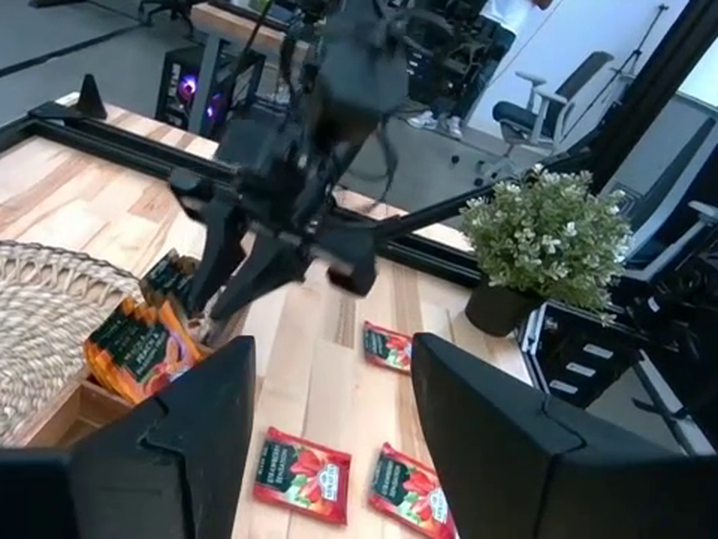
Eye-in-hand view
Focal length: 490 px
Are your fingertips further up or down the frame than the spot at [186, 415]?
up

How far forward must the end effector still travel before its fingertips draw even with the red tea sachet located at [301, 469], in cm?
21.6 centimeters

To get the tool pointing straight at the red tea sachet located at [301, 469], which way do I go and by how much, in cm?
0.4 centimeters to the left, 22.5 centimeters down

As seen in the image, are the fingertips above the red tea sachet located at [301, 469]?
yes

